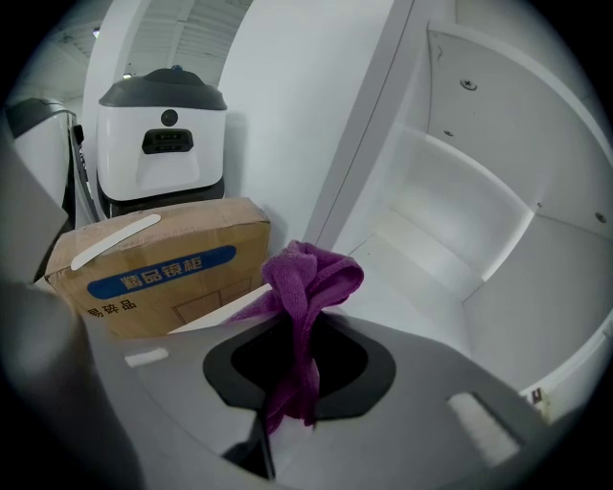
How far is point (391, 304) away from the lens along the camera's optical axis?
0.154 meters

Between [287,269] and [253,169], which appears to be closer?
[287,269]

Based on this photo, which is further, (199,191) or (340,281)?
(199,191)

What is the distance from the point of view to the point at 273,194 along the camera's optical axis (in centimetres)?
52.6

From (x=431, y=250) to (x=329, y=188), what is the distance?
26.8 cm

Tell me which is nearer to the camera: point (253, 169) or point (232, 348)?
point (232, 348)

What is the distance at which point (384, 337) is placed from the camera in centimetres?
6.2

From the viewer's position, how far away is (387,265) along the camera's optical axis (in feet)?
0.705

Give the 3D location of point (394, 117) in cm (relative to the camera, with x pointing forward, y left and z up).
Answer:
(6.1, -5.2, 7.2)

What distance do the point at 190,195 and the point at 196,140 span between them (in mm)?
204

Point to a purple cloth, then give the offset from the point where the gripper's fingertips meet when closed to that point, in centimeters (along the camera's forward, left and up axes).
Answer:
(308, 287), offset (-0.9, -1.0, 2.0)

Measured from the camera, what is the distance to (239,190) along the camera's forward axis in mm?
701

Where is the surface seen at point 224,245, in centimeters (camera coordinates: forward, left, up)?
(34.5, 20.5, -1.3)

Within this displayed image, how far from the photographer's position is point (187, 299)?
337 millimetres

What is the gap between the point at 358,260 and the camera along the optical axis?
20.1 centimetres

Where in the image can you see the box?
[158, 268]

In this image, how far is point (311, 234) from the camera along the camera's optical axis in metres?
0.128

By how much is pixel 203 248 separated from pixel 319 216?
316 mm

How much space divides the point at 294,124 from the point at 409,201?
391 mm
